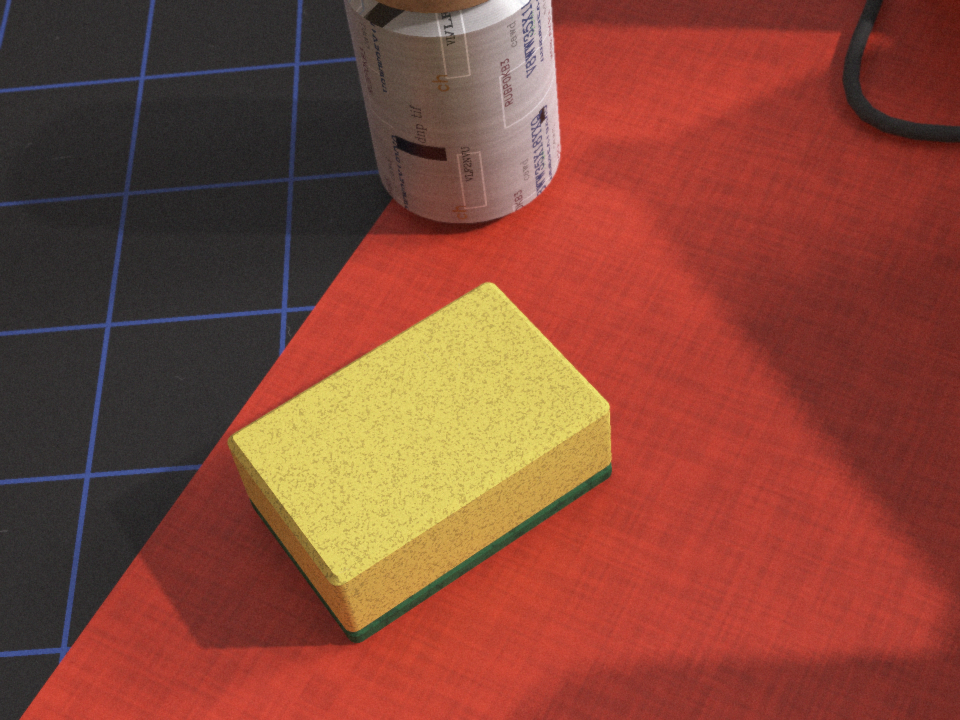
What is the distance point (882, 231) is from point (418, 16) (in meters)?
0.17

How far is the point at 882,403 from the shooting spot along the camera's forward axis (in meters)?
0.47

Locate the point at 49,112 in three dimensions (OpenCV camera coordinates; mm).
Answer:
(-161, -92, 579)

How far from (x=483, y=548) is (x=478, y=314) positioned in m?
0.07

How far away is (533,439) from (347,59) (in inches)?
8.43

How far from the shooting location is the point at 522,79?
0.48 metres

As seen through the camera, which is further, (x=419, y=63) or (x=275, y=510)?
(x=419, y=63)

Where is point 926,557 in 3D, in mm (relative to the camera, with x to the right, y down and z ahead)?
(126, 56, 438)

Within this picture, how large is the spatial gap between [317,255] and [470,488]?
0.14m

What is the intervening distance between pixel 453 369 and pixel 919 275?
16.0cm

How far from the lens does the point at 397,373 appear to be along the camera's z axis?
44.6cm

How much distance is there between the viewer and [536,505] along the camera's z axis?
1.461ft

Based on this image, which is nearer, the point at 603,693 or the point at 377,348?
the point at 603,693

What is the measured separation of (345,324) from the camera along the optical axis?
50.6 centimetres

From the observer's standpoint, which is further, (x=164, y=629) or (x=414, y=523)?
(x=164, y=629)

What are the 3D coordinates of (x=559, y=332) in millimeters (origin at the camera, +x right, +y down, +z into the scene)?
(25, -9, 497)

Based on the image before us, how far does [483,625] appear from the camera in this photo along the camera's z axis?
17.22 inches

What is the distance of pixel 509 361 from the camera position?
17.54 inches

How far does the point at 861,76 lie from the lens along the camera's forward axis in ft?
1.81

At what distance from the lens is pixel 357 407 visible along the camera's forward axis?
440 mm

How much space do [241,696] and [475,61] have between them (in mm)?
197
